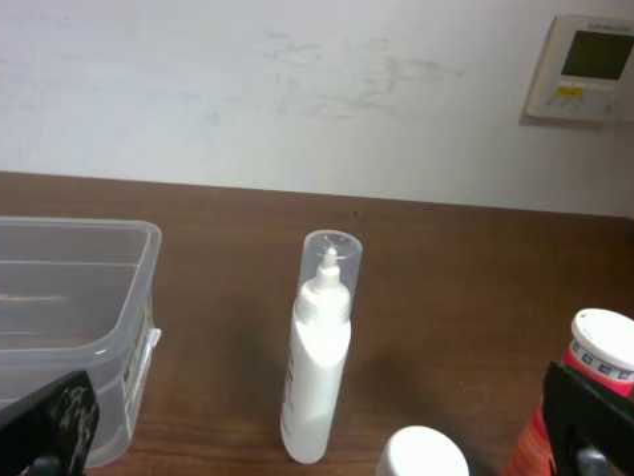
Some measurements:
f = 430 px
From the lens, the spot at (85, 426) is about 0.081 m away.
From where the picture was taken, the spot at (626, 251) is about 0.573 m away.
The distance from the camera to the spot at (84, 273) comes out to 0.306 m.
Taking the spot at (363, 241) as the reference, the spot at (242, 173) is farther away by 0.092 m.
